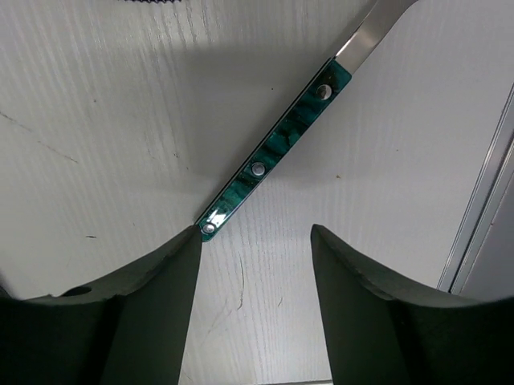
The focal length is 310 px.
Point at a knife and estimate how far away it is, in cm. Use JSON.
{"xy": [334, 74], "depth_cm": 13.0}
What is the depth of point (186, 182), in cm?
16.4
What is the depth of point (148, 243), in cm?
18.5
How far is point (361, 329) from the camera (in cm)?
7.7
